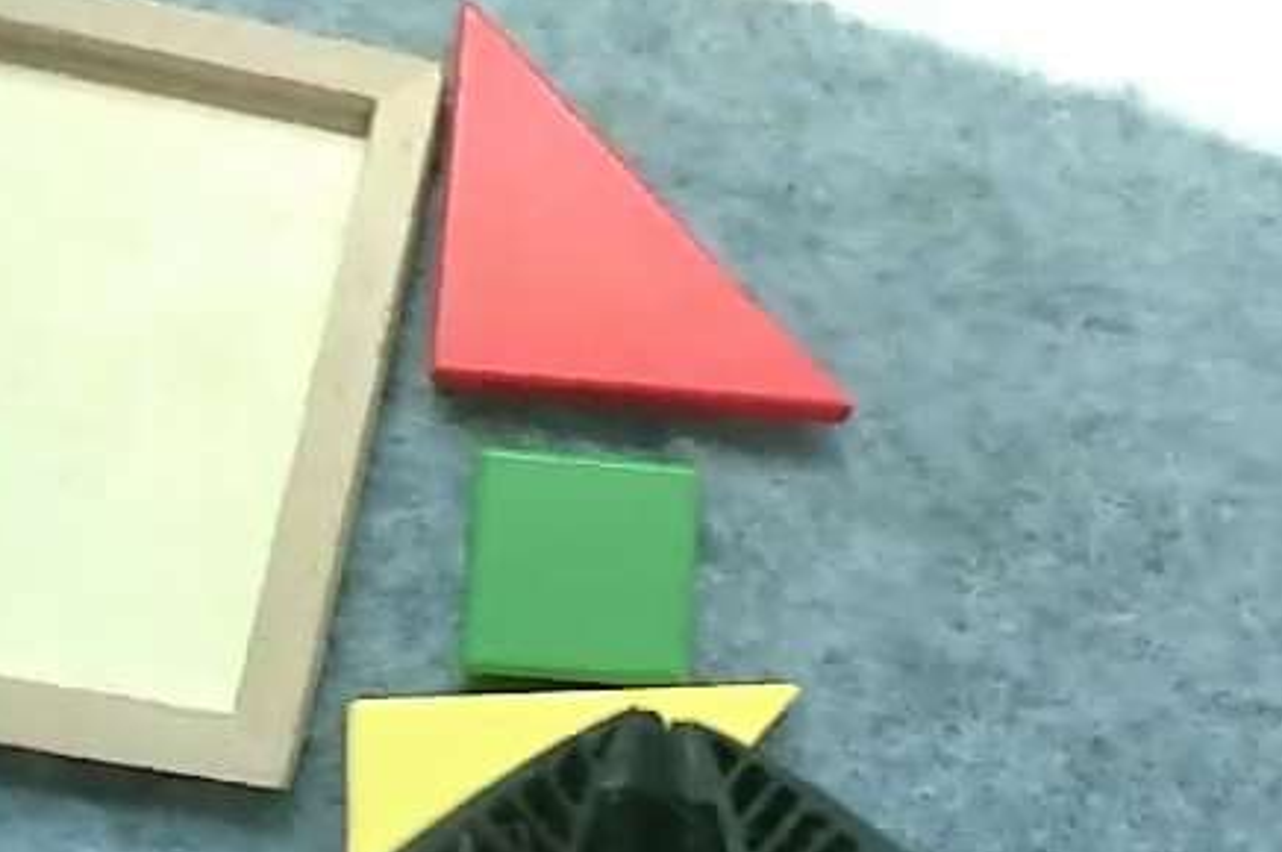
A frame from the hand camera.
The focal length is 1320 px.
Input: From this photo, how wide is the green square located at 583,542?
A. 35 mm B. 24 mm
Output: A. 35 mm
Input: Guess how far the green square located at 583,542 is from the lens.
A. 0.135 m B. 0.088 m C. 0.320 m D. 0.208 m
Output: D. 0.208 m
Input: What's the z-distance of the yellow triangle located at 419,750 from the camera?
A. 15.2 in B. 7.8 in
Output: B. 7.8 in
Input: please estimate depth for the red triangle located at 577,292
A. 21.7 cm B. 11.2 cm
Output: A. 21.7 cm
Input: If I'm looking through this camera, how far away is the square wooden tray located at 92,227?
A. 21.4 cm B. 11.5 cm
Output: A. 21.4 cm
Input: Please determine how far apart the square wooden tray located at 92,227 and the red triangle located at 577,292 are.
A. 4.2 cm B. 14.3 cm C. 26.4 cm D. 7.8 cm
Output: D. 7.8 cm
